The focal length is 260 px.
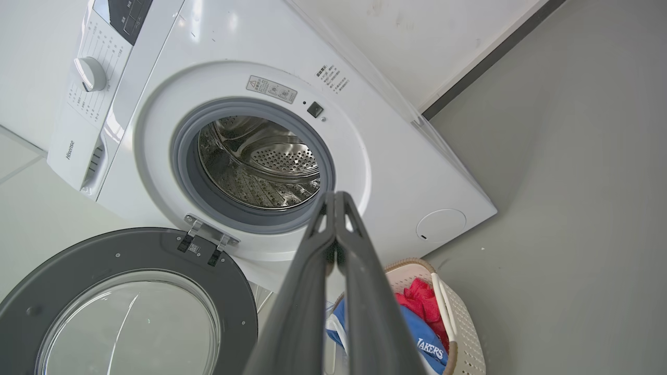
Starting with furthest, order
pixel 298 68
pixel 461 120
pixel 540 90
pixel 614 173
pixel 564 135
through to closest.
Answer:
pixel 461 120, pixel 540 90, pixel 564 135, pixel 614 173, pixel 298 68

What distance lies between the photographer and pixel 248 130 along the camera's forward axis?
0.898 metres

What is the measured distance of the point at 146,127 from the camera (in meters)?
0.479

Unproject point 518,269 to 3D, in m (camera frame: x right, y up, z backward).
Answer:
(0.376, -0.168, -0.505)

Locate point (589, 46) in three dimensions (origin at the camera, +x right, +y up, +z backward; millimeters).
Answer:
(691, 372, -645)

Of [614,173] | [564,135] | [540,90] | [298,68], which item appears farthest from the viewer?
[540,90]

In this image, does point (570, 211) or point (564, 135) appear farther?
point (564, 135)

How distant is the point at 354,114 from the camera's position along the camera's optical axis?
0.437 metres

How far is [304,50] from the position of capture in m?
0.381

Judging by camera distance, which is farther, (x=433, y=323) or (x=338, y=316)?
(x=338, y=316)

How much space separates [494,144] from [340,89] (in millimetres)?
555

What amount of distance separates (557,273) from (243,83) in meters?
0.649

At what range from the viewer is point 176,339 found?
0.510 m

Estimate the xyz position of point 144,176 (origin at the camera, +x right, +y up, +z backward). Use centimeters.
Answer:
(-39.6, 1.8, -54.0)

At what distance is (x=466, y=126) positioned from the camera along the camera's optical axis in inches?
33.96

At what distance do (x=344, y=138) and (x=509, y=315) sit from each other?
1.501 feet

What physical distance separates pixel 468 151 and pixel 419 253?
36.9 cm

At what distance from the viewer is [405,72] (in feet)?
3.133

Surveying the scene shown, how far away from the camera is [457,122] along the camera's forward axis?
35.98 inches

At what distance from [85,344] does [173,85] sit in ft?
1.570

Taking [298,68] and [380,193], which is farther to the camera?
[380,193]

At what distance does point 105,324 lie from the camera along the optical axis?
0.452 metres

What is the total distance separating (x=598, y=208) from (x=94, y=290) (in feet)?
3.095
